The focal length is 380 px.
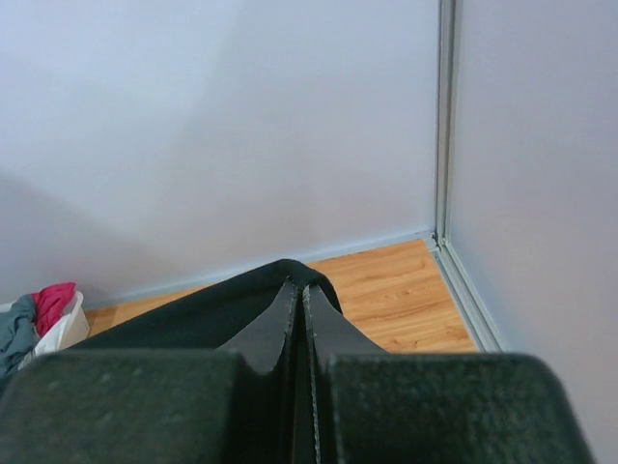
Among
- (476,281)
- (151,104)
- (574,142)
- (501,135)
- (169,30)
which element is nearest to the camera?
(574,142)

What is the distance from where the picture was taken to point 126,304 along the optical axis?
3.210 feet

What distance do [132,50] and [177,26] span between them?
0.289 ft

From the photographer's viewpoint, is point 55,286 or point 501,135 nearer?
point 501,135

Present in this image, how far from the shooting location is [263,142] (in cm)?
75.6

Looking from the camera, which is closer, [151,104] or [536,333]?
[536,333]

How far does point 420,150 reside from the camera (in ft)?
2.63

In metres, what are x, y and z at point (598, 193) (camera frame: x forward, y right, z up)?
(0.397, 0.316, 0.039)

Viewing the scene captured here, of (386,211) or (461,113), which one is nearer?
(461,113)

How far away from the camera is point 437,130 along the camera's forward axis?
0.76 m

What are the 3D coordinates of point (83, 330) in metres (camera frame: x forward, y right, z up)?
(0.896, -0.536, -0.241)

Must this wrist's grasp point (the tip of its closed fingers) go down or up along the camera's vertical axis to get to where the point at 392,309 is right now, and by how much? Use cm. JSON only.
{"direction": "down", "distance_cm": 14.9}

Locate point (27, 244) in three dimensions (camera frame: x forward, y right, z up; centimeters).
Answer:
(86.7, -65.1, -3.2)

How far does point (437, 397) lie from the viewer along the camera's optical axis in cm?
3.1

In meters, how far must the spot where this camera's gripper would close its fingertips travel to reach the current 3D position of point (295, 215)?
0.74

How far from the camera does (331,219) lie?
2.966 feet

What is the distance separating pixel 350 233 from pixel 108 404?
0.92 meters

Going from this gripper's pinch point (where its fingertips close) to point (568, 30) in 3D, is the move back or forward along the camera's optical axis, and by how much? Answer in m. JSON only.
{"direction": "forward", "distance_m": 0.239}

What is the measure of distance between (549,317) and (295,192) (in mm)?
530

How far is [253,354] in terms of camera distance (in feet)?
0.24

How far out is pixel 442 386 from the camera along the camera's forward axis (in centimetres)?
3.1

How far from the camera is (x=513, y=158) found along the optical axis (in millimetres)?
548

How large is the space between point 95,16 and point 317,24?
1.170 ft

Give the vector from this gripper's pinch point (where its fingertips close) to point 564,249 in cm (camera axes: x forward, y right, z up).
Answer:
(32.7, 33.5, -0.5)

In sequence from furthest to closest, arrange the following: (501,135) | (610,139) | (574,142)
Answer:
(501,135) → (574,142) → (610,139)

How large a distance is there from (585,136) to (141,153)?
72.2 centimetres

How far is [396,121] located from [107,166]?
59.4 centimetres
